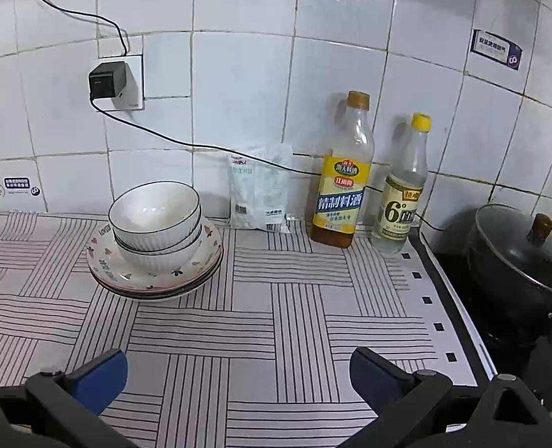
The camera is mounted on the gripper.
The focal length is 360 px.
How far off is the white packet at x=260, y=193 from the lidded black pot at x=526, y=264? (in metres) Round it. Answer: 0.53 metres
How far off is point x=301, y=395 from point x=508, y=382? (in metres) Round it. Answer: 0.34 metres
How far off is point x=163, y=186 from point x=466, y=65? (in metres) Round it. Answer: 0.54 metres
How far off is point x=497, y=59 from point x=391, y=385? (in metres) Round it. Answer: 0.66 metres
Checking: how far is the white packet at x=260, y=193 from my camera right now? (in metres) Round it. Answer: 0.59 metres
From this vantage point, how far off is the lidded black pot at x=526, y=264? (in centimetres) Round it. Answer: 59 centimetres
